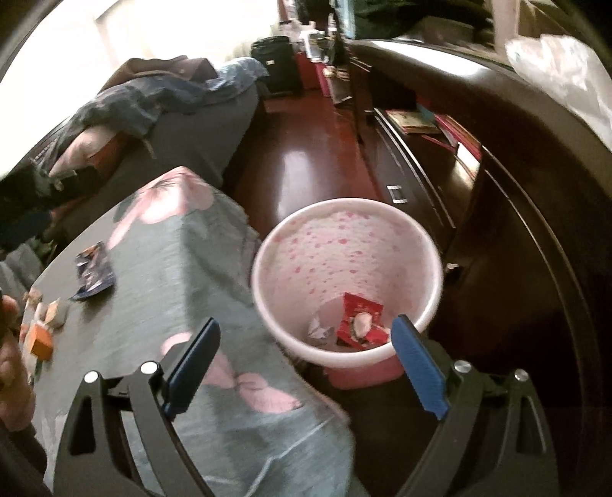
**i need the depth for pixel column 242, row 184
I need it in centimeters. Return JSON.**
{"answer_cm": 123.1}

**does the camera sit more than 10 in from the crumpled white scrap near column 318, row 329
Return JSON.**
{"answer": true}

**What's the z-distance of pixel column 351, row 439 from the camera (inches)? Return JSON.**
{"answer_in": 7.5}

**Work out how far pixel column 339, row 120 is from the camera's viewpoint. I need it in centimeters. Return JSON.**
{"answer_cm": 156.3}

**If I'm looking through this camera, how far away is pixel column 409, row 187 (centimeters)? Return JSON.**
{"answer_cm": 53.7}

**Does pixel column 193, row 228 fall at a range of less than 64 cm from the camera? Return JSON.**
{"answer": true}

